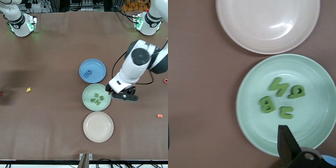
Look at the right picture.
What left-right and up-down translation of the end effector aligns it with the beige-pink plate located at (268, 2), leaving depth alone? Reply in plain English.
For a straight-on approach to the beige-pink plate located at (268, 2), shift the end effector 7.6 centimeters to the right and 16.6 centimeters up.
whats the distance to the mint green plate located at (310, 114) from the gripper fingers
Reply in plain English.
From the fingertips, the distance to the mint green plate located at (310, 114) comes to 26.6 centimeters.
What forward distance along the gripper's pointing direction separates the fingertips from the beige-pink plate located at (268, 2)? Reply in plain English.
The along-axis distance from the fingertips to the beige-pink plate located at (268, 2) works out to 22.3 centimeters.
